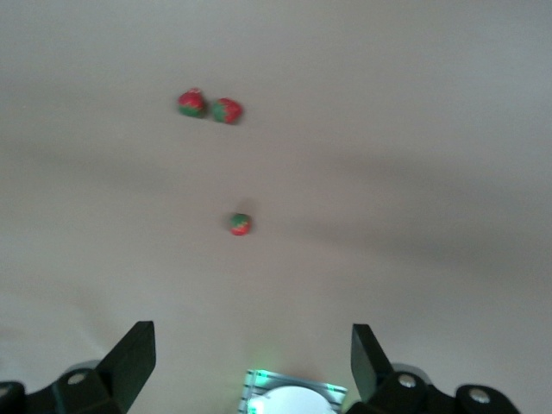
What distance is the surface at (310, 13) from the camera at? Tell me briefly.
Somewhere near 40.7 cm.
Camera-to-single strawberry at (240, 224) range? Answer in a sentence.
It's about 51.3 cm away.
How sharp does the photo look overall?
Slightly soft and blurry
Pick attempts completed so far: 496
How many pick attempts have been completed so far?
496 pick attempts
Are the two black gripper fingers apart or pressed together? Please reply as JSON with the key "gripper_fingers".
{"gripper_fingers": "apart"}
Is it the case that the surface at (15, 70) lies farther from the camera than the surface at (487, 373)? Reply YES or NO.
NO
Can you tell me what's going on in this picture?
Three red strawberries with green tops lie on a pale surface, with two black gripper fingers and a white rounded object in a green-lit frame along the bottom edge.
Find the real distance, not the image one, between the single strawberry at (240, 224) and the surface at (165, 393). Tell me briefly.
roughly 41.8 cm
